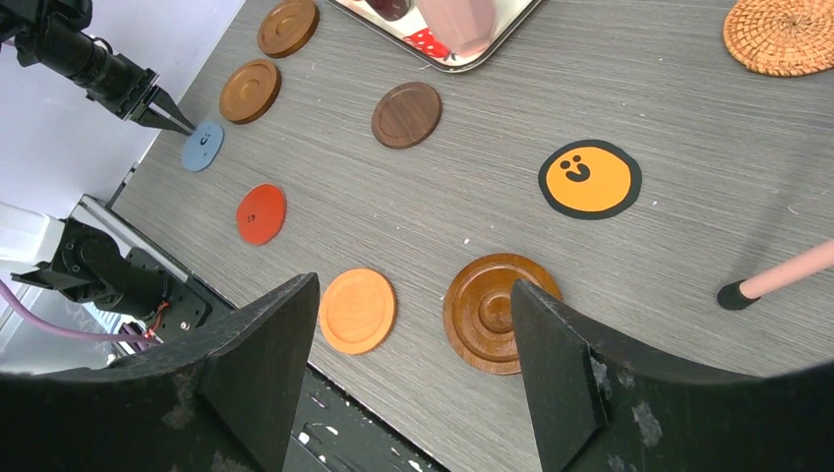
Compared with the jaws, the ringed brown coaster at pixel x=777, y=29 is off to the right.
The gripper's remaining advance to be level with the glossy brown coaster at pixel x=476, y=302 is 12 centimetres.
Measured from the fingertips, the orange coaster at pixel x=357, y=309 is 31 centimetres away.
The lateral correction needed for the glossy brown coaster at pixel x=476, y=302 is to the right.
The forward offset of the black-and-orange coaster at pixel x=589, y=174 from the gripper's fingertips along the gripper's axis is 22 centimetres.
